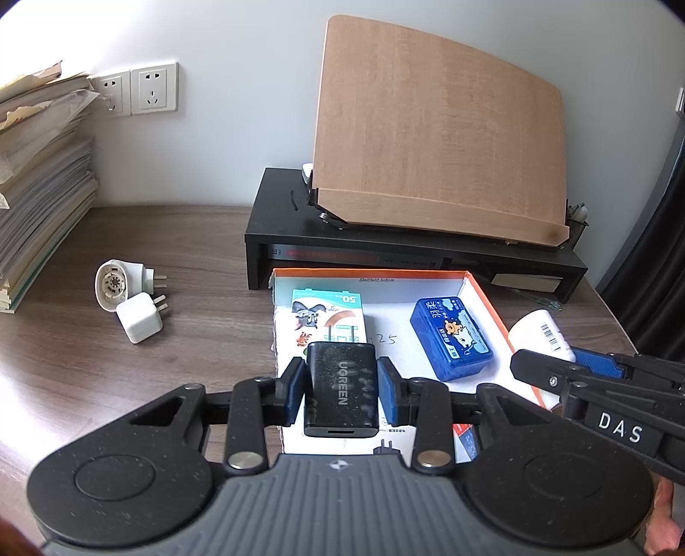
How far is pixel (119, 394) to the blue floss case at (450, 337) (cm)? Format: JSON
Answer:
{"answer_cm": 32.4}
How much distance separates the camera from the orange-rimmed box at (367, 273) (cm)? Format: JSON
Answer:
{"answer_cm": 34.0}
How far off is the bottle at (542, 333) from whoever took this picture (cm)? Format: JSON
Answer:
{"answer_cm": 16.0}
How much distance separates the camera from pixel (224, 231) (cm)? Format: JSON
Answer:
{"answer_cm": 44.3}
